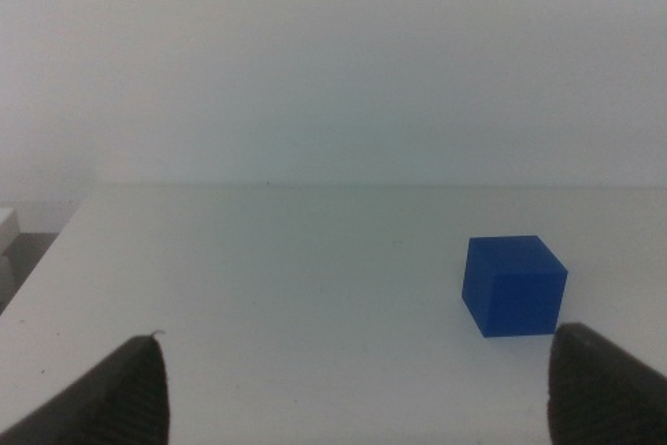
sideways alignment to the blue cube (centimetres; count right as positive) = 11.3
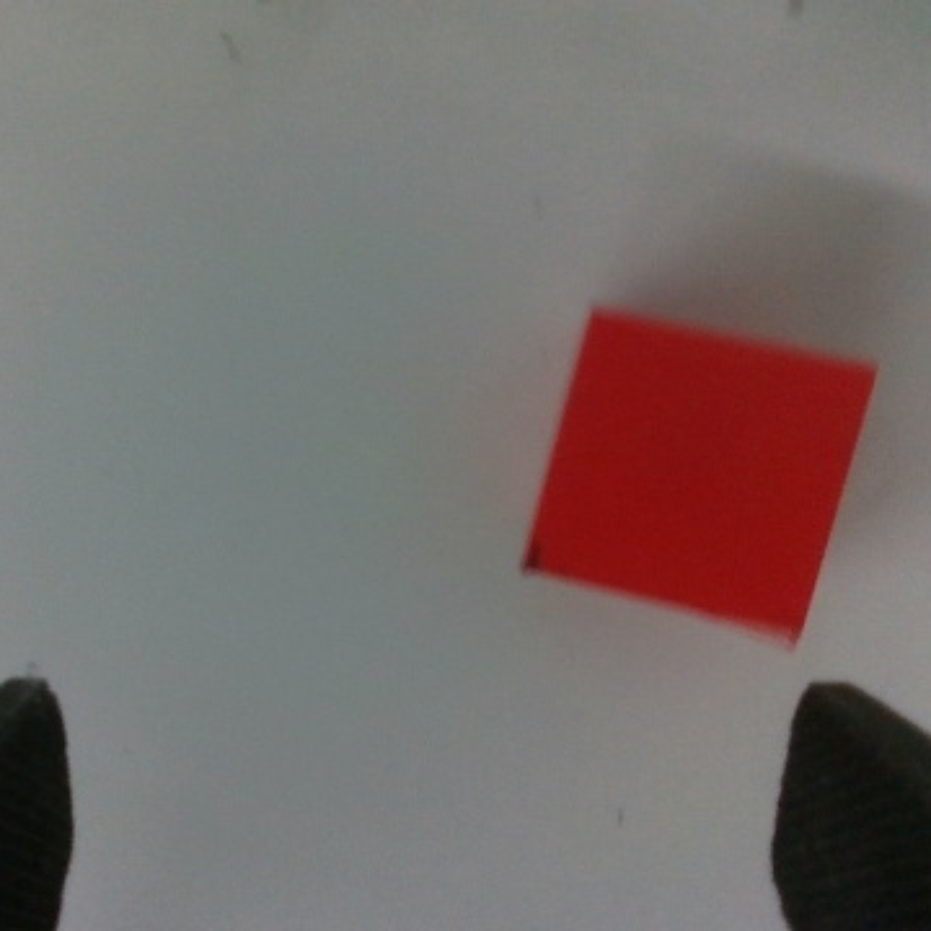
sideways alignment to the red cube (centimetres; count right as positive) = 5.1
